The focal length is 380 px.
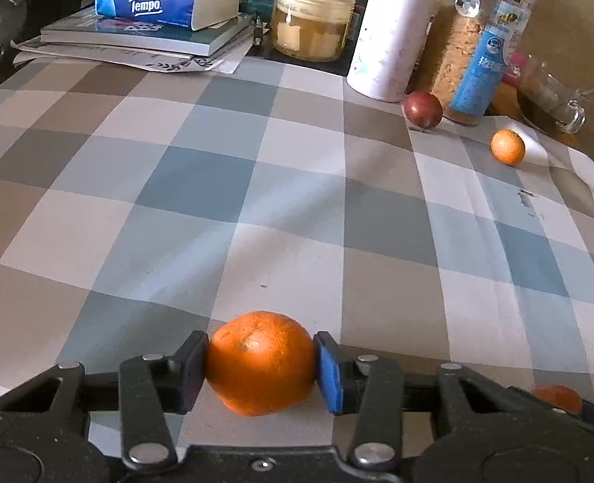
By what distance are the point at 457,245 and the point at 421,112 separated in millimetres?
149

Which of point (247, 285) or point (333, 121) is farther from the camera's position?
point (333, 121)

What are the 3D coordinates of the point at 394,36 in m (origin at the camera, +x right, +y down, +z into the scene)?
(0.097, -0.196, 0.323)

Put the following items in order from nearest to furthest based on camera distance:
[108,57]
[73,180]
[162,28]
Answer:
[73,180], [108,57], [162,28]

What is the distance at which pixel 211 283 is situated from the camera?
0.620 feet

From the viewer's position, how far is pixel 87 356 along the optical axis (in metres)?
0.148

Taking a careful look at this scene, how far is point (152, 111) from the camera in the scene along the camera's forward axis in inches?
11.10

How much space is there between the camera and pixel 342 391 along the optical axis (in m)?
0.100

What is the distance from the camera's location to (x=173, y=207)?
21.7cm

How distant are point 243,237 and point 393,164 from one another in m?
0.148

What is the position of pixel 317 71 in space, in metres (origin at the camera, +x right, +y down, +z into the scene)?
(0.025, -0.186, 0.392)

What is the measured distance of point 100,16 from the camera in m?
0.390

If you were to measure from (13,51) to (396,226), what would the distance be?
2.005 feet

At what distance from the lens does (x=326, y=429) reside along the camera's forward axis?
152 mm

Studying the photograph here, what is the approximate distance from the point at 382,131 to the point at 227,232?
0.187 meters

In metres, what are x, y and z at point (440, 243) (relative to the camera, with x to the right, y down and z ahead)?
(0.096, 0.001, 0.245)

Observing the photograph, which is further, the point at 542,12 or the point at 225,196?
the point at 542,12

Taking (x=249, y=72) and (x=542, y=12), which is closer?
(x=249, y=72)

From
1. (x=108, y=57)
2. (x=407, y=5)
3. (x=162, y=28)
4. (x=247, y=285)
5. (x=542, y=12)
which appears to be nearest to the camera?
(x=247, y=285)

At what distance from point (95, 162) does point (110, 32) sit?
233 millimetres

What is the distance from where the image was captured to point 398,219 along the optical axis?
252mm

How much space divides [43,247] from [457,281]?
247 millimetres

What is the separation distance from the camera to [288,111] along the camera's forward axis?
31.8 centimetres
